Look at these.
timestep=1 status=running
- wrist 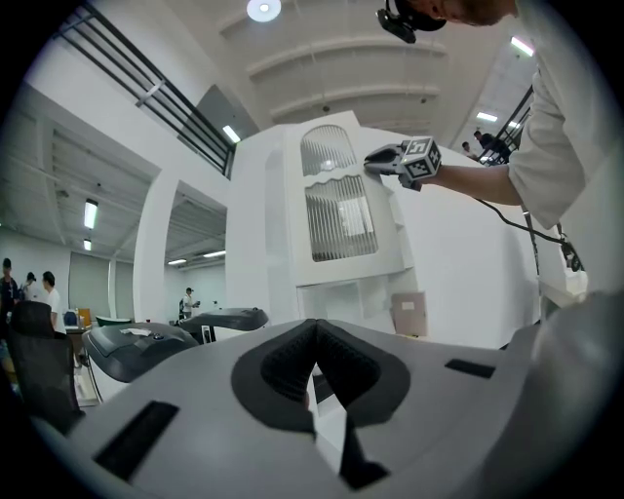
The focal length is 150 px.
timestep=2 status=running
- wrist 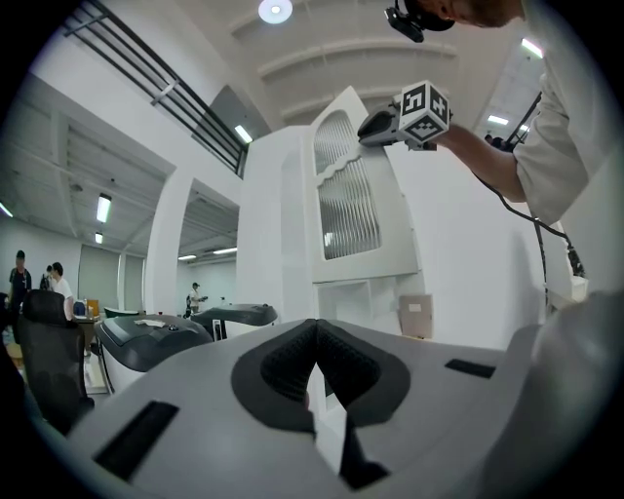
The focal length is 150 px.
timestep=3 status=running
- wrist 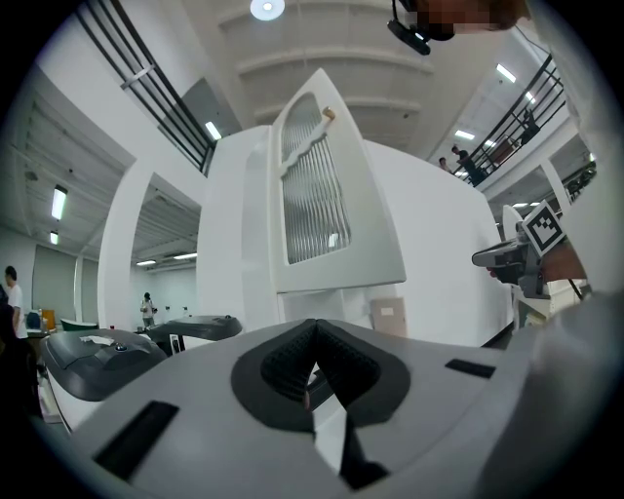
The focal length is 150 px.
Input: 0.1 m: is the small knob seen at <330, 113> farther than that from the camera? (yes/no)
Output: Yes.
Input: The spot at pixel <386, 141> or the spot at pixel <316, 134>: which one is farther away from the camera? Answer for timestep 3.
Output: The spot at pixel <386, 141>.
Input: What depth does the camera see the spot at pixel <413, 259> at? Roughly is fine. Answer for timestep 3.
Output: 1.2 m.
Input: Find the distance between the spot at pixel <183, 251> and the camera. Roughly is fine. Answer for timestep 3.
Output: 3.6 m.
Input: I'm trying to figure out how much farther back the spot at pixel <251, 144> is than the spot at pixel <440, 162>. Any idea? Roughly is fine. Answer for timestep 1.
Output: 1.8 m.
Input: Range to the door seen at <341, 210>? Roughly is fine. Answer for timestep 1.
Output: 0.4 m.
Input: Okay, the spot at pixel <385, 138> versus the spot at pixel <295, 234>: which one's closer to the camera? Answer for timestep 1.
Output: The spot at pixel <295, 234>.
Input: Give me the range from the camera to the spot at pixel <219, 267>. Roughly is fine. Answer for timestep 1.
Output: 5.0 m.
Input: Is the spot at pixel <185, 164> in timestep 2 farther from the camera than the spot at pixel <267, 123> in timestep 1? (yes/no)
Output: No.
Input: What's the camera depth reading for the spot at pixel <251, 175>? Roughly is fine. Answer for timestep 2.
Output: 2.0 m.
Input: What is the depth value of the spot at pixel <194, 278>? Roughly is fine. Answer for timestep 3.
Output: 4.2 m.
